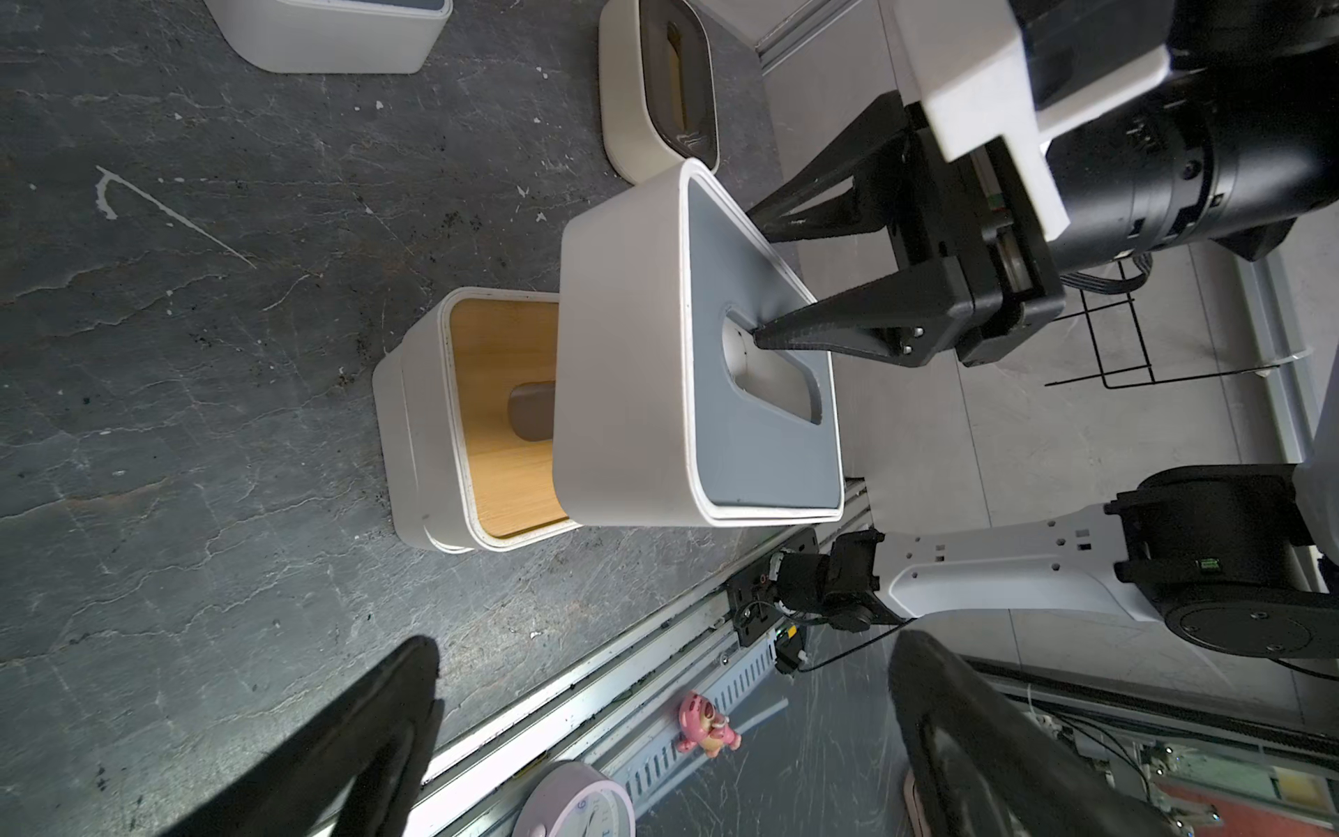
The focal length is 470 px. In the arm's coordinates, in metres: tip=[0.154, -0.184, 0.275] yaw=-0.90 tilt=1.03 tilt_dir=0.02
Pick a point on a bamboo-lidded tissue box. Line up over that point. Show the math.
Bamboo-lidded tissue box: pixel (501, 404)
Spot straight below the gripper: (348, 588)
Gap right in the image ~ 0.029 m
Gap up in the image ~ 0.086 m
Image right, in the arm's axes = (cos(yaw), sin(yaw)) = (cos(-0.90), sin(-0.90)) = (0.622, -0.783)
Image up, in the arm's axes = (-sin(yaw), cos(yaw)) = (0.783, 0.622)
Move = gap right * image right + gap up * image up = 0.029 * (0.622, -0.783) + 0.086 * (0.783, 0.622) = (0.085, 0.031) m
Goal = tip + move = (0.154, -0.184) + (0.085, 0.031) = (0.239, -0.153) m
Length of the move = sqrt(0.085**2 + 0.031**2) = 0.090 m
Lined up before moving (within 0.02 m)? 0.090 >= 0.02, so no
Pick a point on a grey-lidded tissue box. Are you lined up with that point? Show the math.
Grey-lidded tissue box: pixel (630, 361)
Spot straight below the gripper: (348, 588)
Gap right in the image ~ 0.011 m
Gap up in the image ~ 0.072 m
Image right, in the arm's axes = (cos(yaw), sin(yaw)) = (cos(-0.90), sin(-0.90)) = (0.622, -0.783)
Image up, in the arm's axes = (-sin(yaw), cos(yaw)) = (0.783, 0.622)
Move = gap right * image right + gap up * image up = 0.011 * (0.622, -0.783) + 0.072 * (0.783, 0.622) = (0.063, 0.036) m
Goal = tip + move = (0.154, -0.184) + (0.063, 0.036) = (0.217, -0.148) m
Length of the move = sqrt(0.063**2 + 0.036**2) = 0.073 m
Lined up (within 0.02 m)? 0.073 >= 0.02, so no
